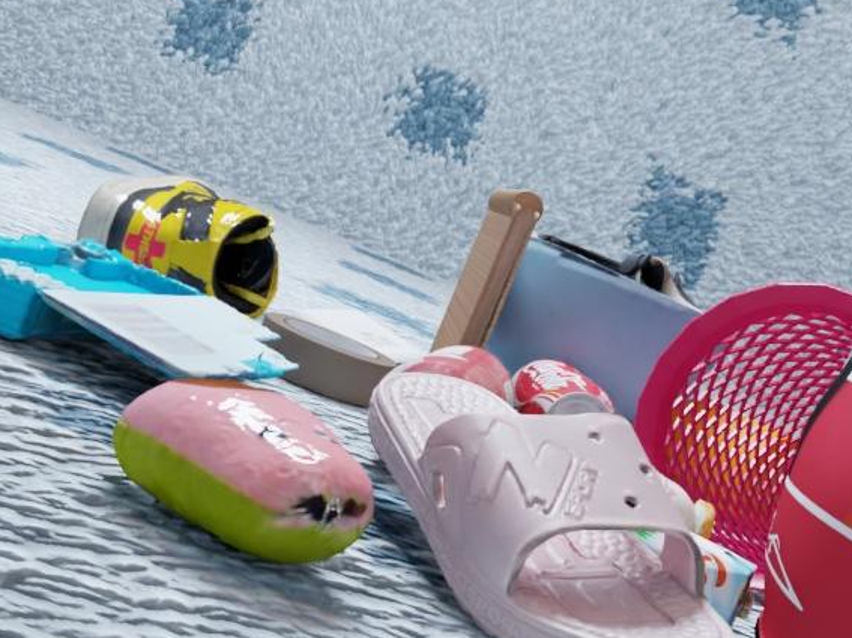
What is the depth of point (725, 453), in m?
1.05
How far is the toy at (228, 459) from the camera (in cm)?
50.1
